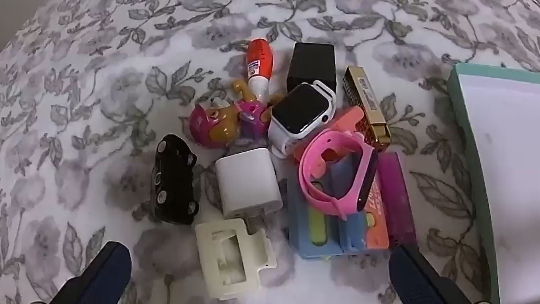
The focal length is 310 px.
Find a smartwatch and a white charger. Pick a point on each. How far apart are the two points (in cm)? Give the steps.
Smartwatch: at (310, 106), depth ≈ 21.3 cm
White charger: at (247, 175), depth ≈ 21.6 cm
Offset across the image ≈ 6.7 cm
Depth offset = 21.6 - 21.3 = 0.3 cm
Total distance = √(offset across the image² + depth offset²) = √(6.7² + 0.3²) = 6.7 cm
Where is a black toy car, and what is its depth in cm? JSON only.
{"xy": [173, 200], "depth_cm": 21.3}
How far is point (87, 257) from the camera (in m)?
0.231
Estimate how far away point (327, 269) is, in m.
0.201
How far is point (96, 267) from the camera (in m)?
0.085
